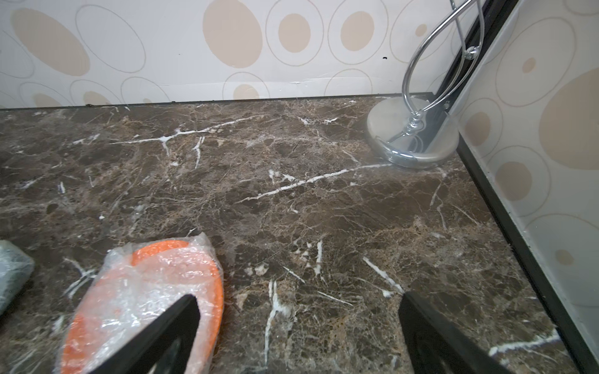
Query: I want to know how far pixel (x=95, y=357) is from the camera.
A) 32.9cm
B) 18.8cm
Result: B
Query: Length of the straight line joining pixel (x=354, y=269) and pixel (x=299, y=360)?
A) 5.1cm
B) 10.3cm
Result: B
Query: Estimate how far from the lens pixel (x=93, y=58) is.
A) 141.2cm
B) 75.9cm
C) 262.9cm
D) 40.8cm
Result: D
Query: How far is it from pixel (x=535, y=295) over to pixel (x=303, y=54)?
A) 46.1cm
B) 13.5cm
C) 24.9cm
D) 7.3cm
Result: A
